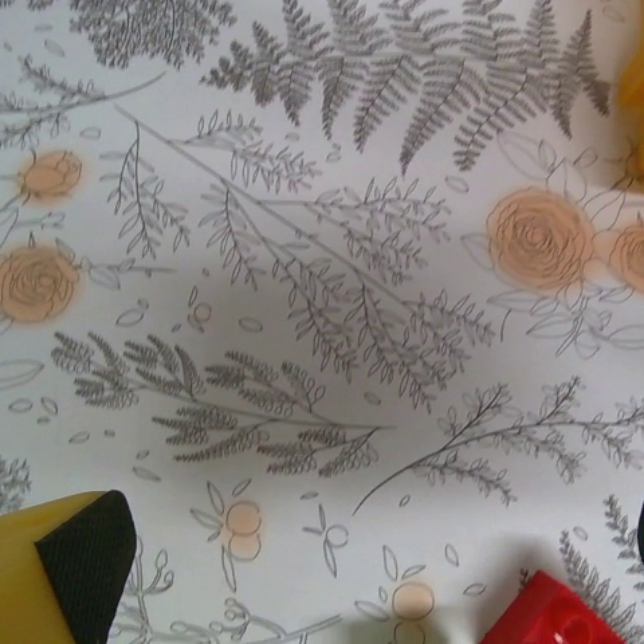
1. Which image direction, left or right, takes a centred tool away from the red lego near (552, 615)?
left
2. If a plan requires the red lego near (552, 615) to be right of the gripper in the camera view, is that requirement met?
yes
